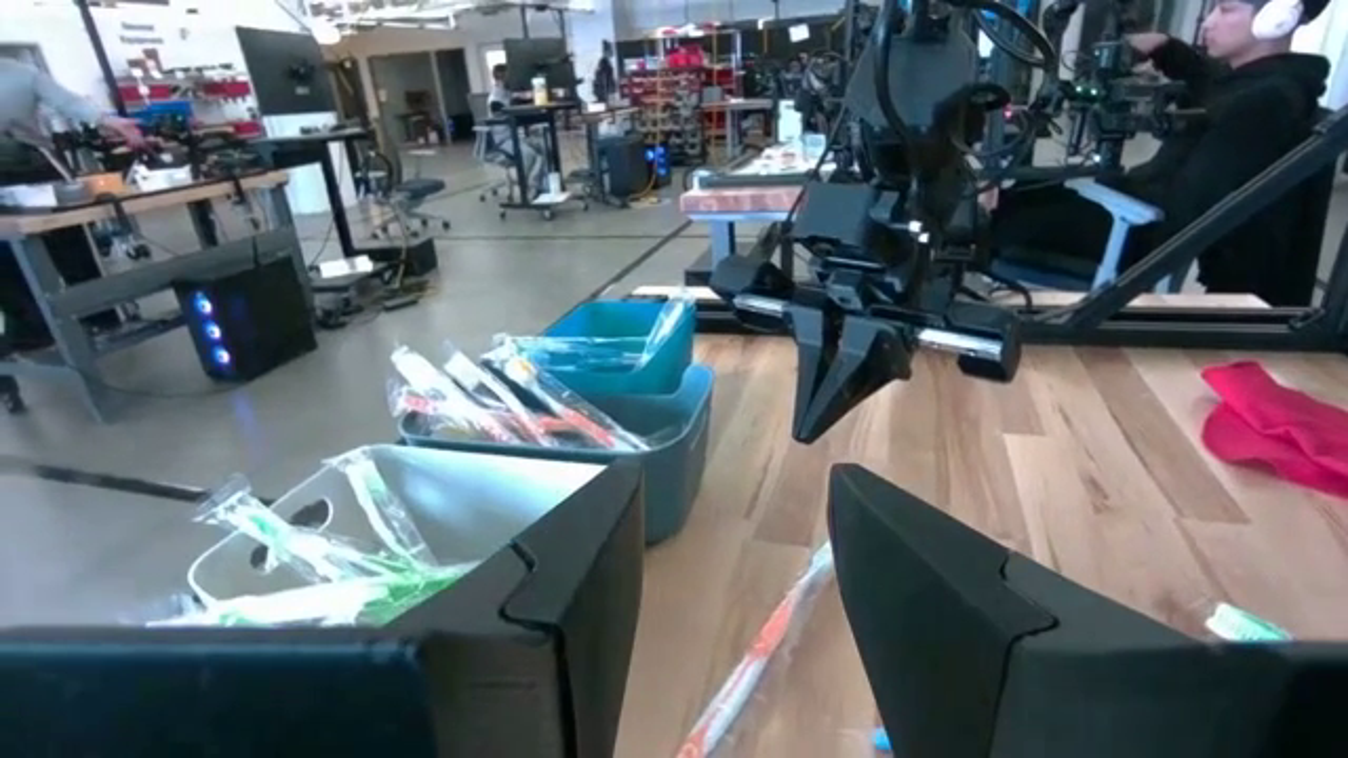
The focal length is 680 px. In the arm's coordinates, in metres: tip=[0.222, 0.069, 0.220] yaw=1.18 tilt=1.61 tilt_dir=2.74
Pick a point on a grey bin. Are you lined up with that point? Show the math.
Grey bin: at (474, 495)
Where the gripper would land if it went straight down: below the image
Error right in the image: about -0.147 m
Error up in the image: about 0.280 m
Image right, in the arm's axes = (cos(yaw), sin(yaw)) = (cos(1.18), sin(1.18)) = (0.381, 0.925)
Image up, in the arm's axes = (-sin(yaw), cos(yaw)) = (-0.925, 0.381)
Move = error right * image right + error up * image up = -0.147 * (0.381, 0.925) + 0.280 * (-0.925, 0.381) = (-0.315, -0.029) m
New position = tip + move = (0.222, 0.069) + (-0.315, -0.029) = (-0.093, 0.040) m
Distance to move = sqrt((-0.315)^2 + (-0.029)^2) = 0.316 m
Lined up (within 0.02 m)? 0.316 >= 0.02, so no
